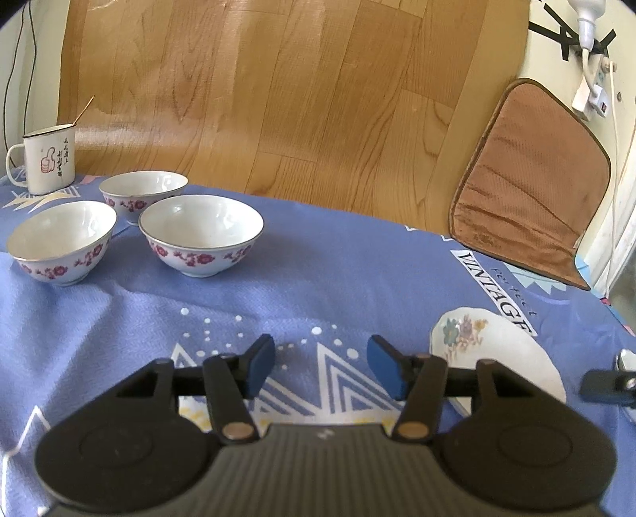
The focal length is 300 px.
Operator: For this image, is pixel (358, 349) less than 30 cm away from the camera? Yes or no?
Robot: Yes.
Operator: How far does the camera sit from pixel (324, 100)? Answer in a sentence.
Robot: Pixel (324, 100) sits 36.3 cm from the camera.
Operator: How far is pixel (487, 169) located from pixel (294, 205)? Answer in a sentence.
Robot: The distance separating pixel (487, 169) and pixel (294, 205) is roughly 31.2 cm.
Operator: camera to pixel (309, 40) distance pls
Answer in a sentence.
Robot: Along the camera's viewing axis, pixel (309, 40) is 31.2 cm out.
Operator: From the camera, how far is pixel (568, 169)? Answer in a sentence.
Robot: Relative to the camera, pixel (568, 169) sits at a depth of 38.7 cm.
